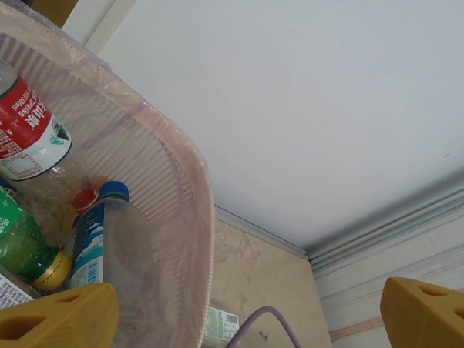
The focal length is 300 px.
Query: Which way should the gripper drift, right or left, to steer clear of the red label @ (25, 115)?
Result: Right
Query: I want a half-size crop that excludes the green bottle @ (42, 266). Which half do I discard, left or right?
Result: Left
